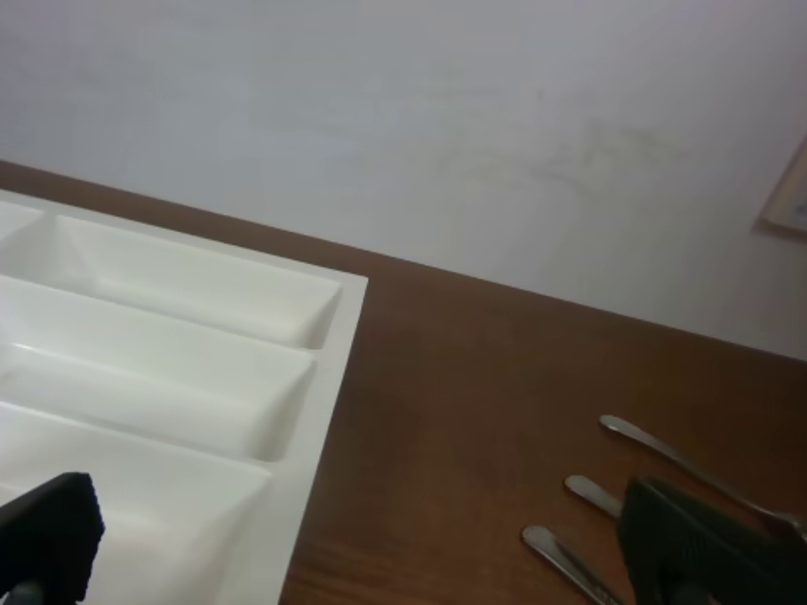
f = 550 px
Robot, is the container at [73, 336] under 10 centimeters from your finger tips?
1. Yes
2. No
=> 2.
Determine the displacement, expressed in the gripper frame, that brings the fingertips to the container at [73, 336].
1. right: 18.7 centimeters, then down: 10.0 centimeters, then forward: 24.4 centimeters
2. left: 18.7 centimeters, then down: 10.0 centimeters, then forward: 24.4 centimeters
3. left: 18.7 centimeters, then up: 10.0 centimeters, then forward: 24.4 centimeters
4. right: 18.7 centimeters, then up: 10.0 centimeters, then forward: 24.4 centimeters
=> 2.
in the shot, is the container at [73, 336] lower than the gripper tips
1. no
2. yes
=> 1.
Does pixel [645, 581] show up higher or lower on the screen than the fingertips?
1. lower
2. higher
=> 1.
